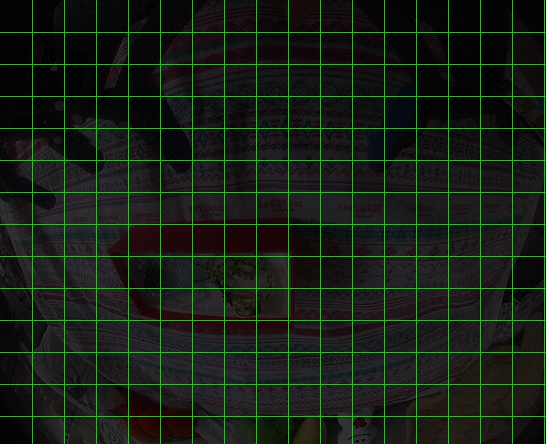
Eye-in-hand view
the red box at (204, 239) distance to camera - 166 mm
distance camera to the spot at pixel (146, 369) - 323 mm
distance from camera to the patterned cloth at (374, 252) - 198 mm
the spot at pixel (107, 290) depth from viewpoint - 240 mm
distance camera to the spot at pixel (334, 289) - 220 mm
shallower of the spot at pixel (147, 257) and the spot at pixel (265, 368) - the spot at pixel (147, 257)
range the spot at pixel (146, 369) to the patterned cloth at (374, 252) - 516 mm
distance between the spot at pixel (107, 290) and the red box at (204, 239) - 246 mm
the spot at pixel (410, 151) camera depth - 156 mm
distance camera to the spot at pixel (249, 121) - 157 mm
